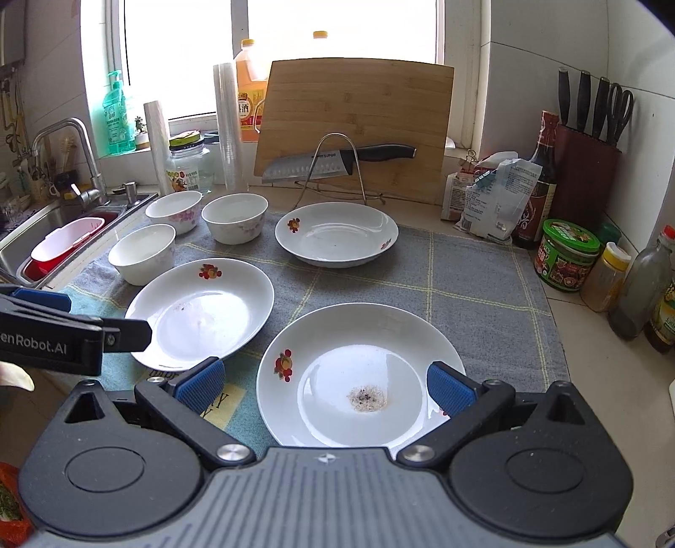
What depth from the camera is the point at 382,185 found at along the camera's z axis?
505mm

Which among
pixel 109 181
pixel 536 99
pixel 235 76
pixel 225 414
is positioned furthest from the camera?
pixel 109 181

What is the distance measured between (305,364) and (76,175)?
1168 millimetres

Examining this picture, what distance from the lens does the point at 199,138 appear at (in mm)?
597

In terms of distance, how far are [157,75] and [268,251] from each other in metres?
0.78

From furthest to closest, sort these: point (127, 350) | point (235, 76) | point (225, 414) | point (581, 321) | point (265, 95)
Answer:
point (265, 95) → point (235, 76) → point (581, 321) → point (225, 414) → point (127, 350)

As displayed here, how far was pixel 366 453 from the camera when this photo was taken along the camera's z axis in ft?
0.18

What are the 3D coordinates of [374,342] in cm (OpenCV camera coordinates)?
(4.9, 5.5, 31.0)

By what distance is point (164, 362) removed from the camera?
28.4 cm

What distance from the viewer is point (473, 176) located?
1.649 ft

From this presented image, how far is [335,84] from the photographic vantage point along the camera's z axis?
1.583 ft

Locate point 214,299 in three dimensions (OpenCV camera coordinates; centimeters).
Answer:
(-14.0, 1.4, 37.4)

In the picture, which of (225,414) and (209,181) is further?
(209,181)

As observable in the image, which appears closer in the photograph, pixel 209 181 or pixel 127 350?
pixel 127 350

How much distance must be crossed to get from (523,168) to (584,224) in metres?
0.16

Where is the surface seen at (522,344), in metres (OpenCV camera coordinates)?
(0.226, 0.065, 0.308)

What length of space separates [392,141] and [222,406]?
464 millimetres

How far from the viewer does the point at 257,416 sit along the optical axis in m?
0.26

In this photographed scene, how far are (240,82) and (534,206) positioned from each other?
0.62m

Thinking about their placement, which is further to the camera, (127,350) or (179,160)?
(179,160)

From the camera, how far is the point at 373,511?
40mm

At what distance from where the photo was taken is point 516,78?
39.2 centimetres

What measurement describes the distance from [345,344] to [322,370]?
38 mm
